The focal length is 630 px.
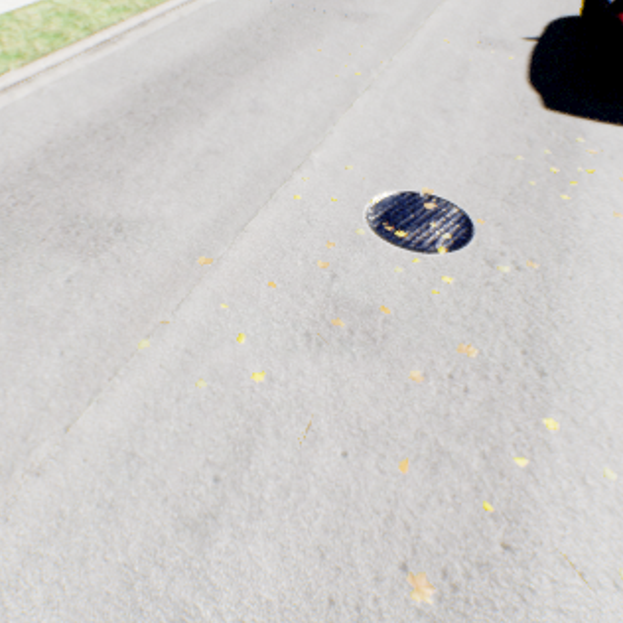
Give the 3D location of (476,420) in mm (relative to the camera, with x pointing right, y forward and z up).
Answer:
(1196, 4829, -760)

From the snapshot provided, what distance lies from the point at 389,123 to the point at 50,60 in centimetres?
509

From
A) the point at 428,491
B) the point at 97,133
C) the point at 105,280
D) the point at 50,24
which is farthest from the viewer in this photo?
the point at 50,24

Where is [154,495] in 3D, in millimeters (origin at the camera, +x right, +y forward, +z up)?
(-1004, 4174, -1131)

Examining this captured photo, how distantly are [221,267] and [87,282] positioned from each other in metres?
1.20

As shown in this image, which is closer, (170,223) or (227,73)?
(170,223)

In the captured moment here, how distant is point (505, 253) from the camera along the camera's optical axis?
251 inches

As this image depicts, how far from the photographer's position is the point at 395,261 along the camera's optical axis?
6.11 metres

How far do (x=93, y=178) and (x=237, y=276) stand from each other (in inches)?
90.9

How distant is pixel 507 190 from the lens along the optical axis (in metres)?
7.26

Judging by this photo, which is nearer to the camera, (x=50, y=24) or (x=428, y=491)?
(x=428, y=491)

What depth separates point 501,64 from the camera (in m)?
10.3

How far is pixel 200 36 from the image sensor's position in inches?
403

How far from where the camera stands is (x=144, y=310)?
5.35 meters

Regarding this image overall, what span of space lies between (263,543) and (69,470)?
4.42ft

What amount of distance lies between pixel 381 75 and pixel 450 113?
1.49 meters

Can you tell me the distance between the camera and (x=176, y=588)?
3792 mm

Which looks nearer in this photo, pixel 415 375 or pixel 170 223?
pixel 415 375

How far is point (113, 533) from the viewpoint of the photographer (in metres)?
3.98

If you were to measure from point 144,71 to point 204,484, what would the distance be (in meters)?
6.90

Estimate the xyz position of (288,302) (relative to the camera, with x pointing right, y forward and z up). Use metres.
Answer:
(-0.21, 5.57, 0.11)

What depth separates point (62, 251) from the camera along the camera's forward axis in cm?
582

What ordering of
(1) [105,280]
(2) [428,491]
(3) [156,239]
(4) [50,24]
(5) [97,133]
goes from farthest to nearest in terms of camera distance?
(4) [50,24], (5) [97,133], (3) [156,239], (1) [105,280], (2) [428,491]
